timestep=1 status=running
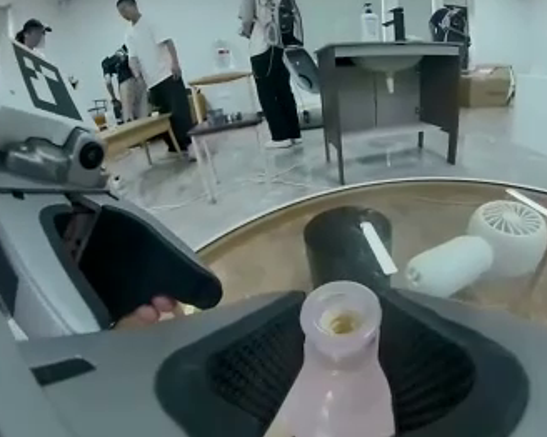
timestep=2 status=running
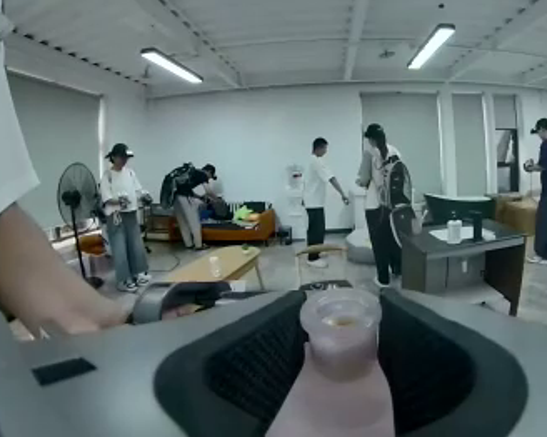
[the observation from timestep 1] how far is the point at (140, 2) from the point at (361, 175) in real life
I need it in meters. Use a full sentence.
A straight line from the point at (361, 175) to the point at (140, 2) would be 4.58 metres long.
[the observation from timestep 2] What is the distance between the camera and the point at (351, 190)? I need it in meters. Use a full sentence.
The distance from the camera to the point at (351, 190) is 4.17 metres.
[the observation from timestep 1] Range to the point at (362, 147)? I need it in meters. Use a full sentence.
The z-distance from the camera to the point at (362, 147) is 1.89 metres.
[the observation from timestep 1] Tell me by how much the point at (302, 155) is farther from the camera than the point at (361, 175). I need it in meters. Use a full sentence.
The point at (302, 155) is more remote from the camera than the point at (361, 175) by 0.53 metres.
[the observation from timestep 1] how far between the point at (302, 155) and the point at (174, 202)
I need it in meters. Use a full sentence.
The point at (174, 202) lies at a distance from the point at (302, 155) of about 1.00 metres.
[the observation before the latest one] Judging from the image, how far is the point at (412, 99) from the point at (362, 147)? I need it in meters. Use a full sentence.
The direct distance between the point at (412, 99) and the point at (362, 147) works out to 0.56 metres.
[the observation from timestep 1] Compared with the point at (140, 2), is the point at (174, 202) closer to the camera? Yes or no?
Yes
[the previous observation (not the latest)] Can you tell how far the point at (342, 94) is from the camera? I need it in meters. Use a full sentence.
The point at (342, 94) has a depth from the camera of 1.50 metres.
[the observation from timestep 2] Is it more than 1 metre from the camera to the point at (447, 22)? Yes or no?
Yes
